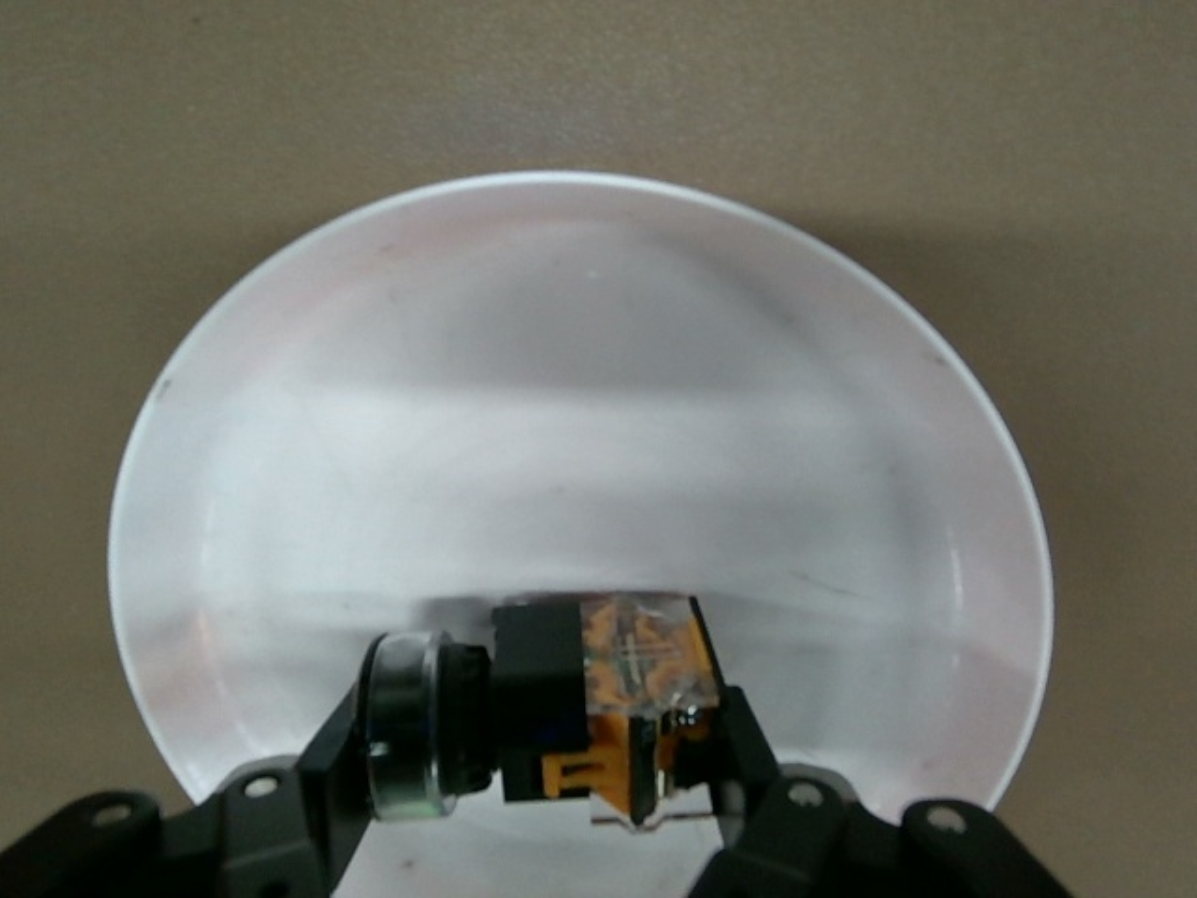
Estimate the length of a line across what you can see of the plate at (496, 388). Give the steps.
Physical span ≈ 16.6 cm
Opposite edges: (120, 477), (1034, 504)
Span in the image = √((1034 − 120)² + (504 − 477)²) = 914 px
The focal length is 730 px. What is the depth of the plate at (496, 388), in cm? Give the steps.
Depth = focal length × physical span ÷ span in the image = 730 × 16.6 ÷ 914 = 13.3 cm
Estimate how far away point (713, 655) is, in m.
0.142
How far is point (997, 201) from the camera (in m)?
0.130
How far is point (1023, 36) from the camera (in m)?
0.121
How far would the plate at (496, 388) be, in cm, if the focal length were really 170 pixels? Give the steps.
Depth = focal length × physical span ÷ span in the image = 170 × 16.6 ÷ 914 = 3.1 cm
